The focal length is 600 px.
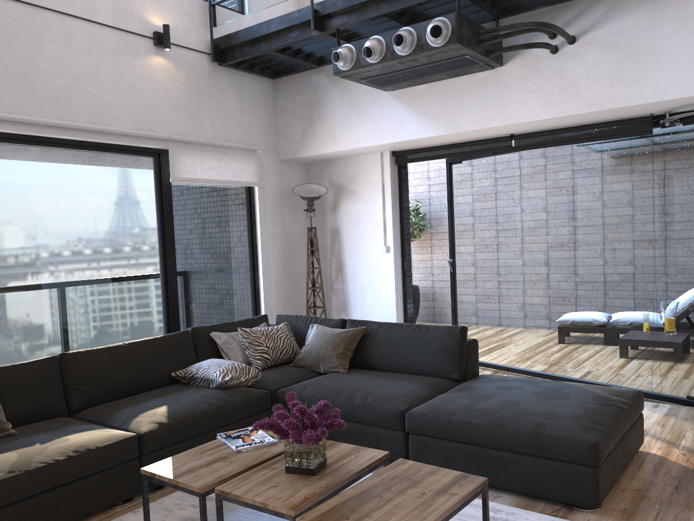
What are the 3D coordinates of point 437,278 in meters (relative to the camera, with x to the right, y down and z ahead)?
(1.32, 0.13, 8.80)

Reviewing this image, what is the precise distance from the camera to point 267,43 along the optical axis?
4.74 metres

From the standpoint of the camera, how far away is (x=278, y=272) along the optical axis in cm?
567

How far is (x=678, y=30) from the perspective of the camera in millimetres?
3644

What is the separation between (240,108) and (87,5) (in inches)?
58.5

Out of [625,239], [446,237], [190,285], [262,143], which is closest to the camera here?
[625,239]

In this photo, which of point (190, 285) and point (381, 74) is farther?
point (190, 285)

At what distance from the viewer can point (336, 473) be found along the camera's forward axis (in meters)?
2.42

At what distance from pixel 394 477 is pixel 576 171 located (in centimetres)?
345

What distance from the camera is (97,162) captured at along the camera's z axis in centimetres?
430

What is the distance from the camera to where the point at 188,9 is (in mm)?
4838

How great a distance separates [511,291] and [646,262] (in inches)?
50.3

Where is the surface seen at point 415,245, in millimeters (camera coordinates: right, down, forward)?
(1019, -356, 8990)

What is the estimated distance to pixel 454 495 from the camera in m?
2.16

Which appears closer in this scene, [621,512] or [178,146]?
[621,512]

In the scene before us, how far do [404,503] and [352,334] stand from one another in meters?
2.16

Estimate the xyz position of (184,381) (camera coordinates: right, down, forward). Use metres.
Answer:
(-1.08, 0.74, 3.98)

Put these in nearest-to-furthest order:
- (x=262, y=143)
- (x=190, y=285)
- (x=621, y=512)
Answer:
(x=621, y=512)
(x=190, y=285)
(x=262, y=143)

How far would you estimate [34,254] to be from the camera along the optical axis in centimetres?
394

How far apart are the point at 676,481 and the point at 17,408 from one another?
3.46 meters

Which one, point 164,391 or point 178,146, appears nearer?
point 164,391

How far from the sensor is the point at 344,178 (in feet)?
18.7

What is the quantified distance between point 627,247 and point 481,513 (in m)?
2.71
